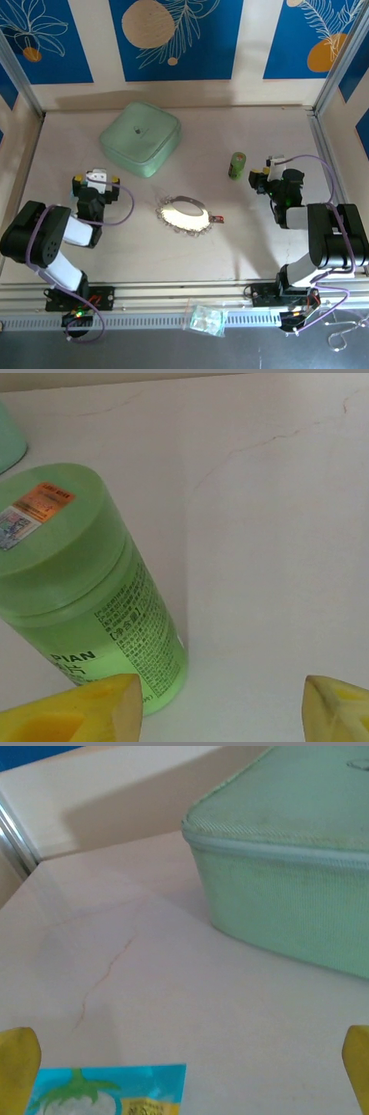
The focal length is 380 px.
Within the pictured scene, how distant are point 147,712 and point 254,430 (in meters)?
0.24

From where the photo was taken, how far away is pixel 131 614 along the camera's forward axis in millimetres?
130

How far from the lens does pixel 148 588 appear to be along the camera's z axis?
0.14 m

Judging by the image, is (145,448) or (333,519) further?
(145,448)

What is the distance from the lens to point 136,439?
343mm

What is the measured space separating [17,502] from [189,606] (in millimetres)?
114

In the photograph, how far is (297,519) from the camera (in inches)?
9.16

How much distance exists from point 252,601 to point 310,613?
3.1 cm

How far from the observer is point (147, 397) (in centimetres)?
39.8

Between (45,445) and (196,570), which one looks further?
(45,445)

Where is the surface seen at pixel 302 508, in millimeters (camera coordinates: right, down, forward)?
(76, -32, 238)

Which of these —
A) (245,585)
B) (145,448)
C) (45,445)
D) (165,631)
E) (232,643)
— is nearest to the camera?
(165,631)

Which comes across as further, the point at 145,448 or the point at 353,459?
the point at 145,448

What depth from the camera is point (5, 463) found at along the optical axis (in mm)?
353

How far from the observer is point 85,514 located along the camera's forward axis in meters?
0.11

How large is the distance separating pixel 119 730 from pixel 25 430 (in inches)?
15.81

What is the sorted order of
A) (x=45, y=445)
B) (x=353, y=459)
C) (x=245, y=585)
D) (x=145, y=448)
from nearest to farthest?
(x=245, y=585)
(x=353, y=459)
(x=145, y=448)
(x=45, y=445)

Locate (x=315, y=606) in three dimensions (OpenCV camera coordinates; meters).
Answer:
(0.067, 0.025, 0.190)

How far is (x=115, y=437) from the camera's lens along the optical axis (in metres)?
0.35

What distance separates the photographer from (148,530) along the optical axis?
259mm

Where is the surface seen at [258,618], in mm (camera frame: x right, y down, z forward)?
(39, 32, 194)

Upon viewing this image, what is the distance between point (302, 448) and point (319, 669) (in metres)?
0.17

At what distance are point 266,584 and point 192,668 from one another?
0.06 metres
